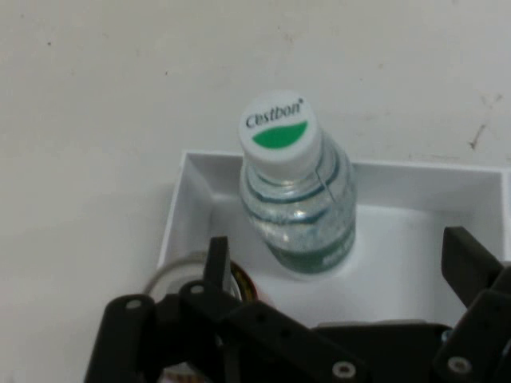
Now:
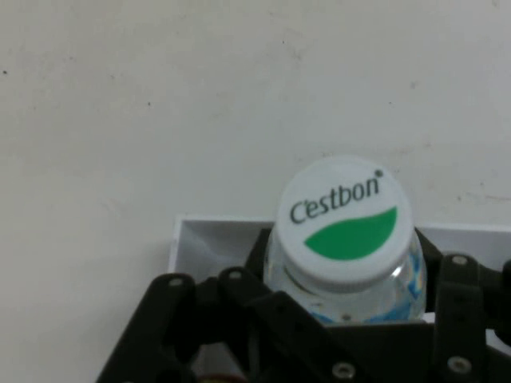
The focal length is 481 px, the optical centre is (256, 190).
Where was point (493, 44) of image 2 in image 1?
[450, 35]
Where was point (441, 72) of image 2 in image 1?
[405, 56]
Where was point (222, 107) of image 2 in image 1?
[225, 78]
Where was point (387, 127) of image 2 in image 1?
[358, 98]
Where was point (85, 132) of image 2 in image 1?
[113, 93]
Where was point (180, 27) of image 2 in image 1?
[194, 12]
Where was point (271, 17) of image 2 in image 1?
[270, 6]
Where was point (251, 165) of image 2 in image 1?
hidden
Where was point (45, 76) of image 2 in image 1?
[81, 48]
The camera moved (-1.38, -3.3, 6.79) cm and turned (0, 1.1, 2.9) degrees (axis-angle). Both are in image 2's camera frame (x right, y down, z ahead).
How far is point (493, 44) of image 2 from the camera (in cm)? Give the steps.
Match in image 1: (450, 35)
Lens distortion: small
Without the rotation = (450, 35) rotated by (0, -1.1, -2.9) degrees = (431, 27)
Shift in x = 431 - 493 = -62 px
Pixels from centre = 431 - 256 = 175 px
Depth = (focal length · move right - pixels from centre · move ahead) / shift = (481 · (-1.38) - 175 · 6.79) / (-62) = (-663.78 - 1188.25) / (-62) = -1852.03 / (-62) = 29.9 cm
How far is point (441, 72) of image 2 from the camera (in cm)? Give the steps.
Match in image 1: (405, 56)
Lens distortion: small
Without the rotation = (405, 56) rotated by (0, -1.1, -2.9) degrees = (388, 50)
Shift in x = 388 - 441 = -53 px
Pixels from centre = 388 - 256 = 132 px
Depth = (focal length · move right - pixels from centre · move ahead) / shift = (481 · (-1.38) - 132 · 6.79) / (-53) = (-663.78 - 896.28) / (-53) = -1560.06 / (-53) = 29.4 cm
